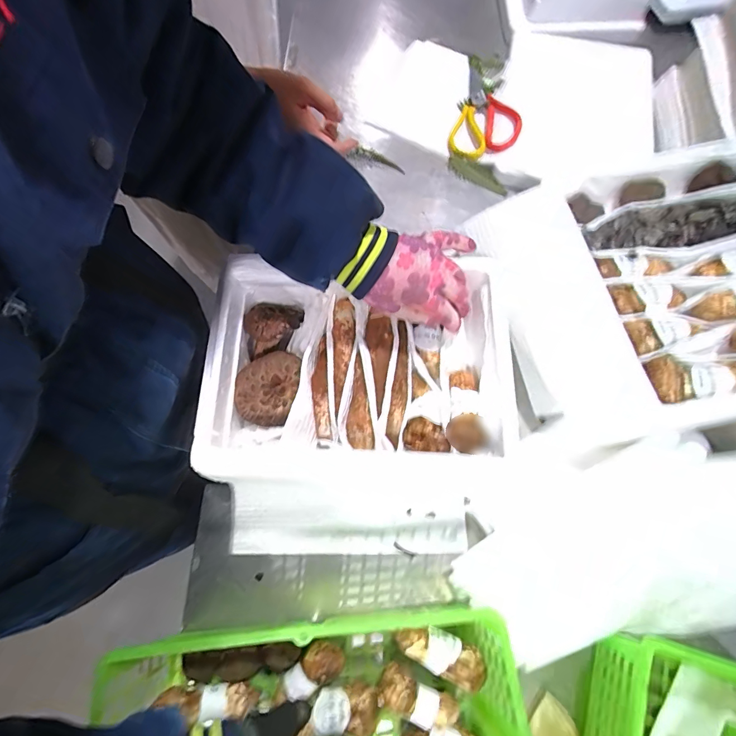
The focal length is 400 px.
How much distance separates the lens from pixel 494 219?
0.469 meters

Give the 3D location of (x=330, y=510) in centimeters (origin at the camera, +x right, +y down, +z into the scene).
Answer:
(-4.4, 16.1, 45.1)

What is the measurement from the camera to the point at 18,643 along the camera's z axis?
94.3 centimetres

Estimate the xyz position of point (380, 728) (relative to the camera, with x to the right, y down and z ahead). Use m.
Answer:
(0.012, 0.357, 0.391)

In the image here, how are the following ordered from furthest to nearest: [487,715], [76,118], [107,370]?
[487,715] > [107,370] > [76,118]

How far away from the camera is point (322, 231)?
33.4 cm

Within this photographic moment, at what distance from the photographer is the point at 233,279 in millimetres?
424

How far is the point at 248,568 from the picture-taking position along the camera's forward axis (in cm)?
43.9

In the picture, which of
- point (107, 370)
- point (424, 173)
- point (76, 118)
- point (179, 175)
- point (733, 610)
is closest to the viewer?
point (76, 118)

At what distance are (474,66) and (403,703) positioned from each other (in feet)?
2.941

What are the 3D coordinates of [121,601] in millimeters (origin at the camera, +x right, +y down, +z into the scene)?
(-667, 631, 1067)

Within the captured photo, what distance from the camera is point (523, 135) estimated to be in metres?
1.034

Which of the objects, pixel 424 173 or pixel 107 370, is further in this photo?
pixel 424 173

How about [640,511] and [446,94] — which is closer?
[640,511]

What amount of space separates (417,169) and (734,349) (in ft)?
1.506

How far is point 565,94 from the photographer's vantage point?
864 millimetres

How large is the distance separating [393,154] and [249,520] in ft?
1.848

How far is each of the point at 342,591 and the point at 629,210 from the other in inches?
20.48

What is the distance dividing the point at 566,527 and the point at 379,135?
614mm

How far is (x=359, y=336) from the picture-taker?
0.443 m

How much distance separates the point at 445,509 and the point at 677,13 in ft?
3.103

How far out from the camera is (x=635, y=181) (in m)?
0.465

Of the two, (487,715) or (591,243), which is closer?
(487,715)
